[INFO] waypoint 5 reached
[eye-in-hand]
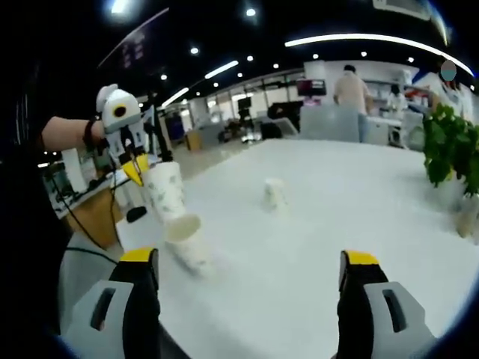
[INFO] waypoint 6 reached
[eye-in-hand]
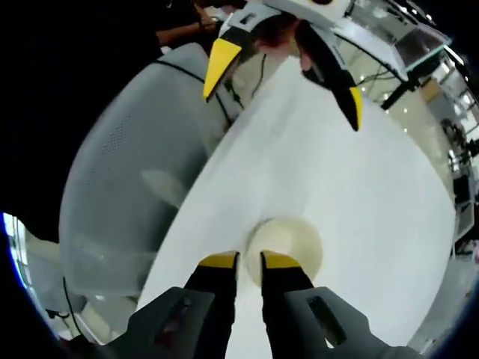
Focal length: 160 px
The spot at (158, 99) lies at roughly 17 cm from the camera.
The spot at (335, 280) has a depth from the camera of 22 cm.
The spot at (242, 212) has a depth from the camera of 24 cm.
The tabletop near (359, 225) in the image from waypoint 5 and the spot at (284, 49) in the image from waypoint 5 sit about 492 cm from each other.
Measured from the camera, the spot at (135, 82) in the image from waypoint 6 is 14 cm away.
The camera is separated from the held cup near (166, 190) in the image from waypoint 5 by 20 cm.
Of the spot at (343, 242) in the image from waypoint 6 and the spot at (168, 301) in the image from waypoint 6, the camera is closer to the spot at (168, 301) in the image from waypoint 6.
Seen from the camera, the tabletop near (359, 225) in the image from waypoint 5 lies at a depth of 29 cm.
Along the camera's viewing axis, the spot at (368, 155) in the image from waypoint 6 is 28 cm out.
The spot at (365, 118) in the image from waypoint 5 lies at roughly 175 cm from the camera.
